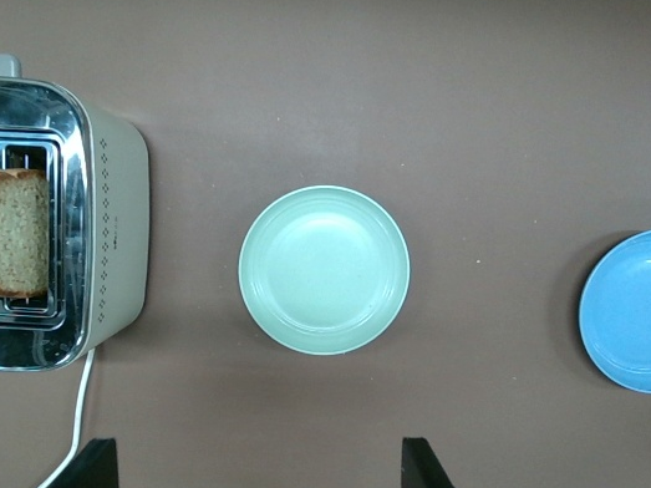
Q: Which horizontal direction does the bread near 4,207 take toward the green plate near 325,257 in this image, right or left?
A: right
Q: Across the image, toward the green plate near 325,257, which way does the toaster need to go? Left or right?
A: right
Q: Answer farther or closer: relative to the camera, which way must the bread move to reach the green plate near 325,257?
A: farther
